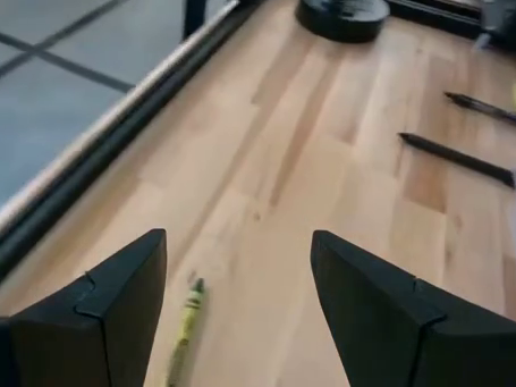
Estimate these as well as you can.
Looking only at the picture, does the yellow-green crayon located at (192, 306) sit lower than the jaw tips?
yes
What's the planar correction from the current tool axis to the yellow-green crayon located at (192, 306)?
2.3 centimetres to the left and 9.9 centimetres down
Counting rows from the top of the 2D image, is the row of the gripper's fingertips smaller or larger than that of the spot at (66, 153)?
larger
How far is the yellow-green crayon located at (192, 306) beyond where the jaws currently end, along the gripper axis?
10.0 centimetres
